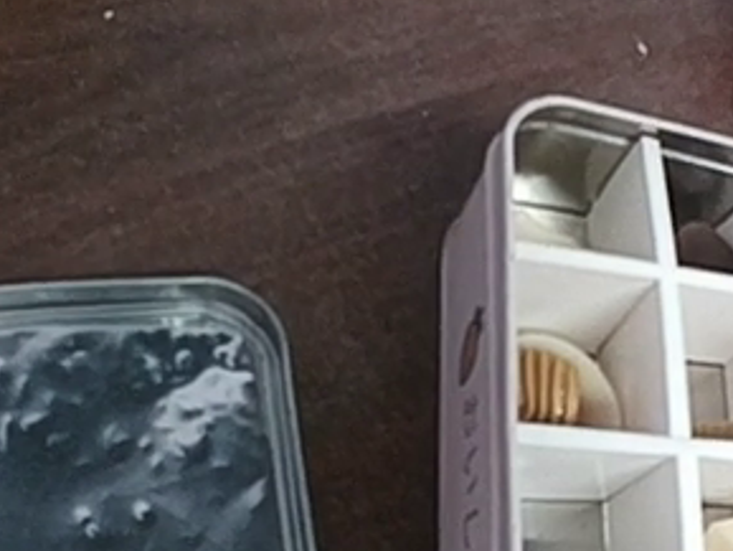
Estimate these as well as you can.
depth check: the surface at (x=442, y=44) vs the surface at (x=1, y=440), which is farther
surface at (x=442, y=44)

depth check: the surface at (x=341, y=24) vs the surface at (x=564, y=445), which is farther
surface at (x=341, y=24)

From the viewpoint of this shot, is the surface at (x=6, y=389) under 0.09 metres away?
No

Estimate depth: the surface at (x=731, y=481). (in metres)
0.193

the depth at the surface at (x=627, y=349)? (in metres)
0.214

